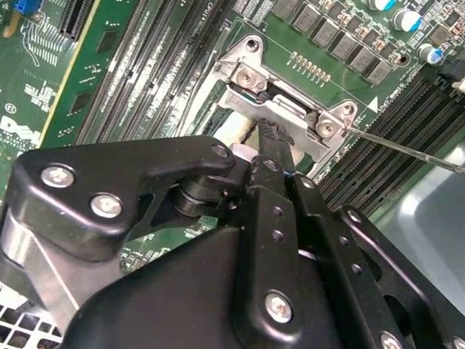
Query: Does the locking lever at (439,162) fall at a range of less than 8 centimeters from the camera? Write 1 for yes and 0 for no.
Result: 0
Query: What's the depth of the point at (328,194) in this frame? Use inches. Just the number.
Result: 7
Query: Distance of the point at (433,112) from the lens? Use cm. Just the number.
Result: 16
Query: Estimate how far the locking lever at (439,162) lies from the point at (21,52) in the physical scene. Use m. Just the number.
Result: 0.18
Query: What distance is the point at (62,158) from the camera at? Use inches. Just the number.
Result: 3
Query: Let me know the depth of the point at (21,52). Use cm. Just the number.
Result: 15
